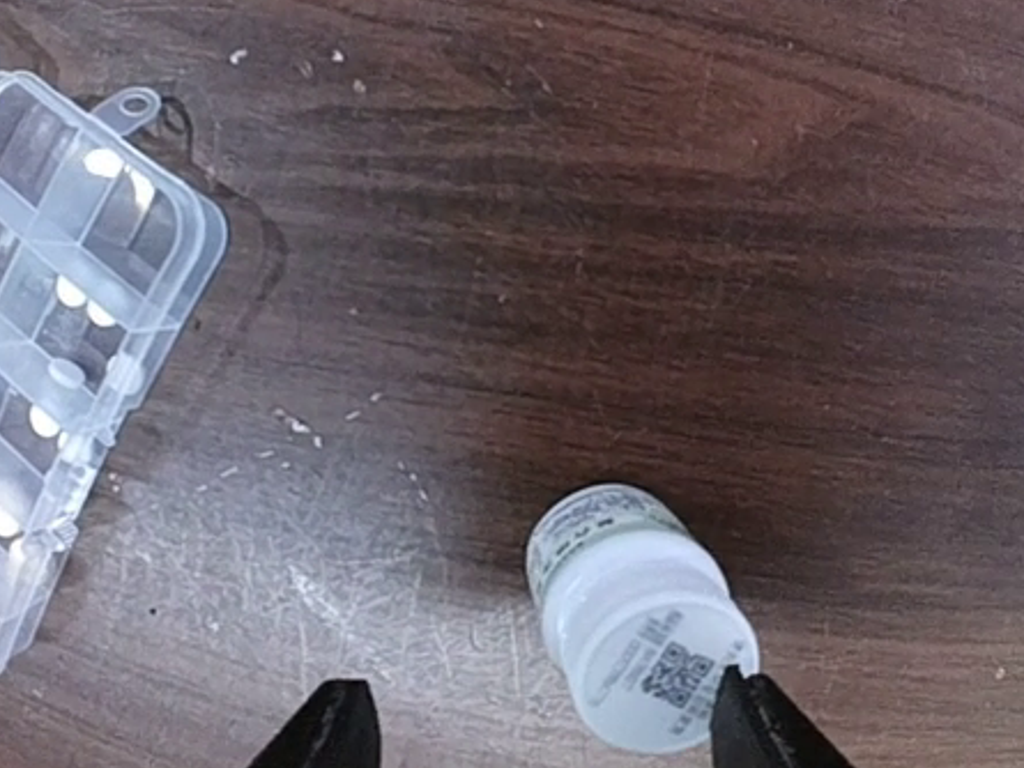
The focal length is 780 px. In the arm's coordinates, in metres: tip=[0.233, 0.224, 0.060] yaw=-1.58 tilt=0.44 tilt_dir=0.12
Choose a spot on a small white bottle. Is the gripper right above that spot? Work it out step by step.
Small white bottle: at (645, 628)
Going straight down, the gripper lands at: (555, 620)
Error right in the image ≈ 0.013 m
Error up in the image ≈ 0.012 m
Image right, in the arm's axes = (cos(yaw), sin(yaw)) = (cos(-1.58), sin(-1.58)) = (-0.009, -1.000)
Image up, in the arm's axes = (-sin(yaw), cos(yaw)) = (1.000, -0.009)
Move = error right × image right + error up × image up = 0.013 × (-0.009, -1.000) + 0.012 × (1.000, -0.009) = (0.012, -0.013) m
New position = tip + move = (0.233, 0.224) + (0.012, -0.013) = (0.245, 0.211) m
Distance to move = √(0.012² + (-0.013)²) = 0.018 m
Lined up (within 0.02 m)? 0.018 < 0.02, so yes
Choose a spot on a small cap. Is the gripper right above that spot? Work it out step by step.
Small cap: at (645, 674)
Going straight down, the gripper lands at: (555, 620)
Error right in the image ≈ 0.013 m
Error up in the image ≈ 0.005 m (measured in the arm's xy plane; from this camera angle, the point appears below the landing spot)
Image right, in the arm's axes = (cos(yaw), sin(yaw)) = (cos(-1.58), sin(-1.58)) = (-0.009, -1.000)
Image up, in the arm's axes = (-sin(yaw), cos(yaw)) = (1.000, -0.009)
Move = error right × image right + error up × image up = 0.013 × (-0.009, -1.000) + 0.005 × (1.000, -0.009) = (0.005, -0.013) m
New position = tip + move = (0.233, 0.224) + (0.005, -0.013) = (0.238, 0.211) m
Distance to move = √(0.005² + (-0.013)²) = 0.014 m
Lined up (within 0.02 m)? 0.014 < 0.02, so yes
